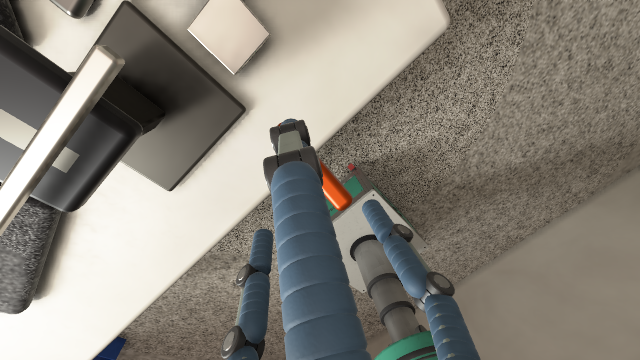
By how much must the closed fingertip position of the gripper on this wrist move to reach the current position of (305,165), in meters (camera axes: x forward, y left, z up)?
(-0.102, -0.002, 0.020)

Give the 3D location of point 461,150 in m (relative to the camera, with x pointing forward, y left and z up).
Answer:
(1.430, -0.855, 0.178)

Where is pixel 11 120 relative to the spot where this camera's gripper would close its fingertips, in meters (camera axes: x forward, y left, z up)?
(0.043, 0.278, 0.071)

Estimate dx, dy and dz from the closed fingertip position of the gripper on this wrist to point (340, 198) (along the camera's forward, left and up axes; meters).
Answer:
(0.097, -0.030, -0.005)

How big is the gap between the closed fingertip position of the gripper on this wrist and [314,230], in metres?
0.119

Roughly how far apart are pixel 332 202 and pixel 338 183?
0.076 feet

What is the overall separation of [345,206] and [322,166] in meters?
0.054

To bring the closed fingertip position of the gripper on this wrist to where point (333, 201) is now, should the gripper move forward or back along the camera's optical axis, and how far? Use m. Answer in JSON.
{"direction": "forward", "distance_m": 0.100}

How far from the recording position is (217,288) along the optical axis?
1667 millimetres

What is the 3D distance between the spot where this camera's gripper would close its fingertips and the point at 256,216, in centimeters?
133.2

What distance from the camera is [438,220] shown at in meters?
1.674

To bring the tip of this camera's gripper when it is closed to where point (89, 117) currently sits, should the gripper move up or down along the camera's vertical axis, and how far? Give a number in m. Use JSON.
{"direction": "up", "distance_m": 0.076}

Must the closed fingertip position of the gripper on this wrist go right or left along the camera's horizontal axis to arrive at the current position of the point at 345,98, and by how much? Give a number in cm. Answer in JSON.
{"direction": "right", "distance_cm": 5.6}

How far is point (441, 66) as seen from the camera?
118.3cm

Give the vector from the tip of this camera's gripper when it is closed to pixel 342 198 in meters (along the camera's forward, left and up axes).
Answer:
(0.096, -0.032, -0.005)

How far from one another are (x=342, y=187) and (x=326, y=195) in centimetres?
2.1

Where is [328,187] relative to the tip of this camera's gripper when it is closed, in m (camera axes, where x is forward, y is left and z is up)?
(0.098, -0.016, 0.007)

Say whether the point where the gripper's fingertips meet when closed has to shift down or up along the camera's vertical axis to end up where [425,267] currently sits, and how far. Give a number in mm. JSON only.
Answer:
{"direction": "down", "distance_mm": 35}

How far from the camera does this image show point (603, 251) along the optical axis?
1.568 meters

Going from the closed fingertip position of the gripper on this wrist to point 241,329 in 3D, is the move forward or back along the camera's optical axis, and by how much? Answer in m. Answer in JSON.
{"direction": "back", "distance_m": 0.052}
